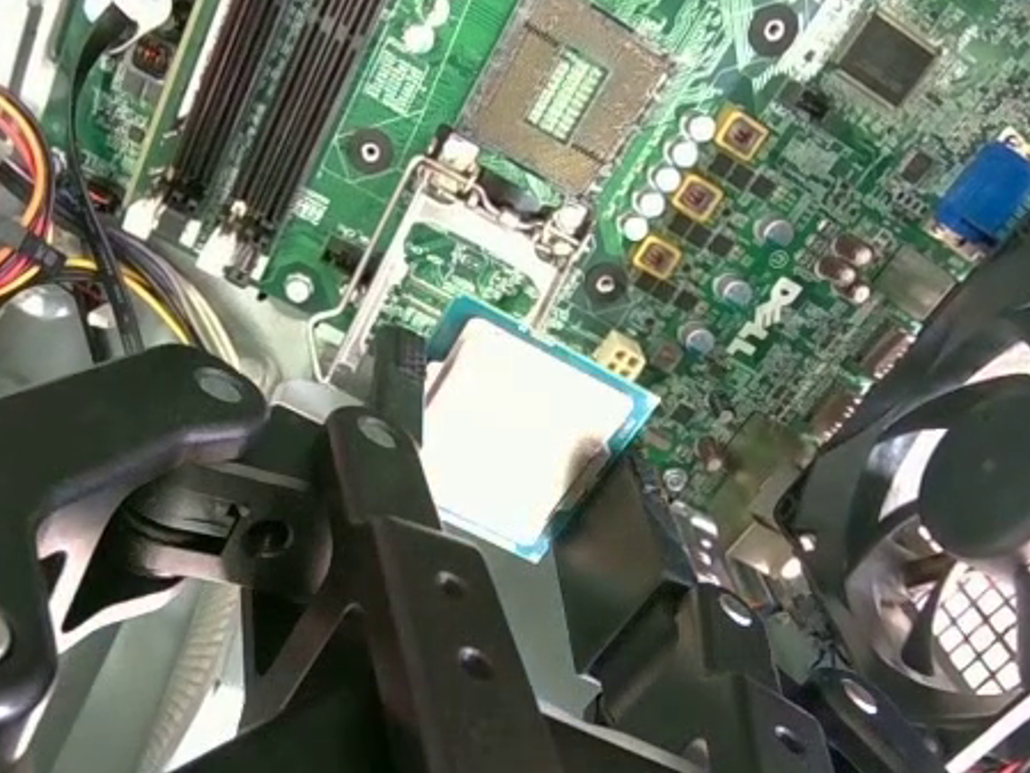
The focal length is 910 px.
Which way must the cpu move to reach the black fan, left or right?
right

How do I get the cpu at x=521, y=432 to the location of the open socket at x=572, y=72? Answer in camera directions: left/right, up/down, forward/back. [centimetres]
2.0 right; 9.7 up; 8.0 forward

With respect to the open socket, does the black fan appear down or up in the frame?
down

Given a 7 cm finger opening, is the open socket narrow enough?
Yes

